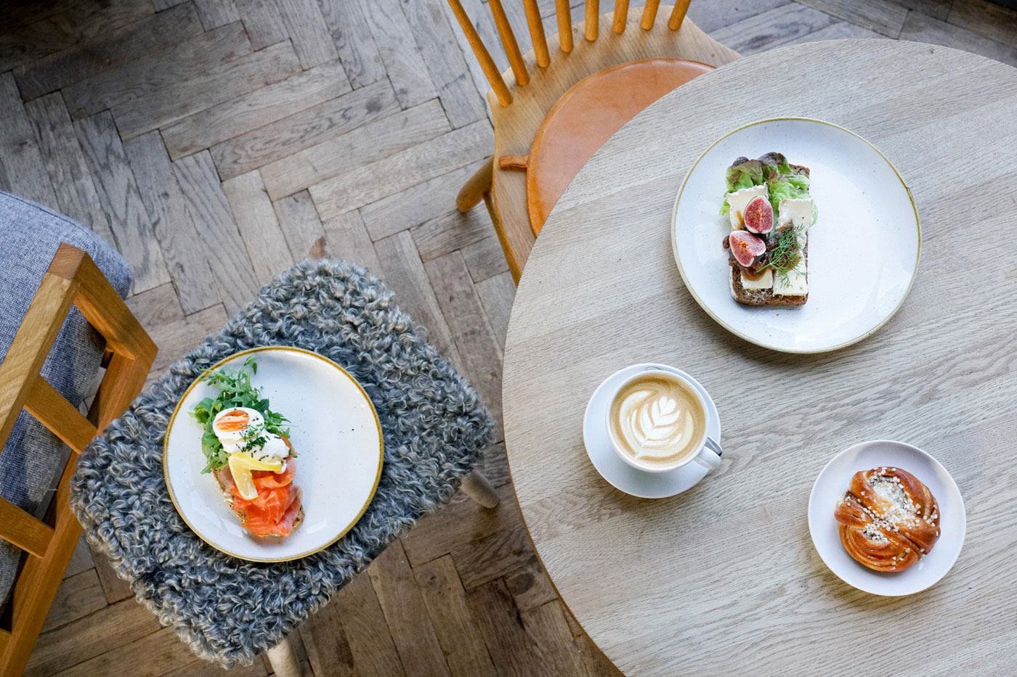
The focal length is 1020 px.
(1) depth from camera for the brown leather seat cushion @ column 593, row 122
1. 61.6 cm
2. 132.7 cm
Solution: 2.
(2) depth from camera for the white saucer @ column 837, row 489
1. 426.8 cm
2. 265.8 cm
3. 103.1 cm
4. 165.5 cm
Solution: 3.
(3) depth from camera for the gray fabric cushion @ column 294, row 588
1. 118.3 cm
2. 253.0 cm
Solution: 1.
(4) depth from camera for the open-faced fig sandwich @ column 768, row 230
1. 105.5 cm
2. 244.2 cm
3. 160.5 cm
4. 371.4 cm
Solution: 1.
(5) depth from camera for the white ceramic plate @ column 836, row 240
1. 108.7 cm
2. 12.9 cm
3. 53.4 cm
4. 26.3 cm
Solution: 1.
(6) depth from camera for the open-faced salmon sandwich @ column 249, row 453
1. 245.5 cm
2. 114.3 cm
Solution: 2.
